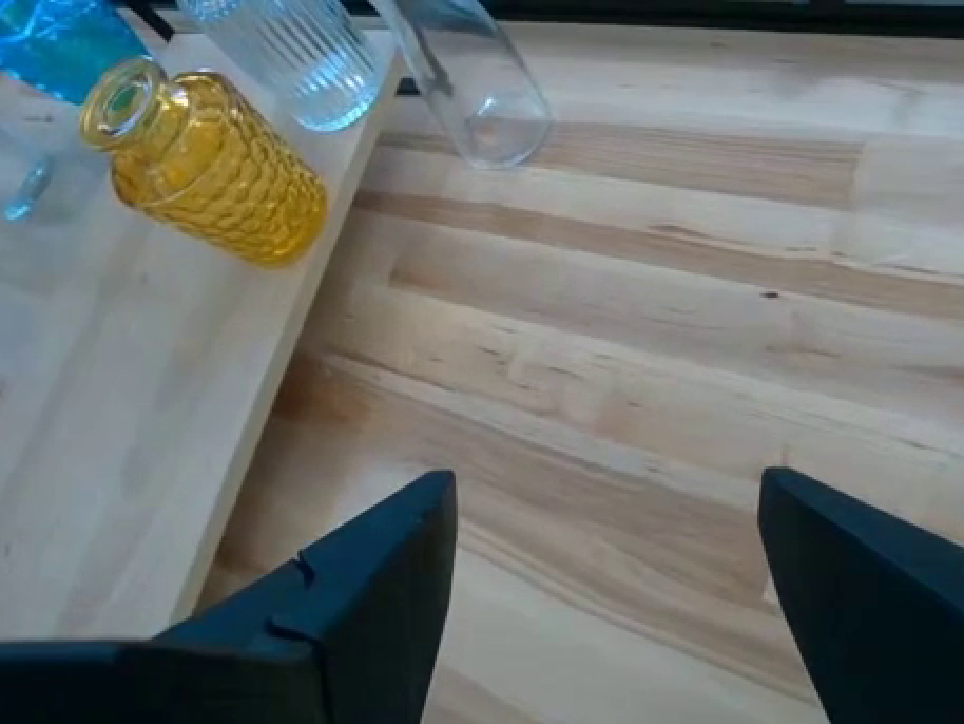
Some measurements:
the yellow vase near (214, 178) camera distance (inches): 11.8
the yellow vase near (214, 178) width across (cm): 6.6
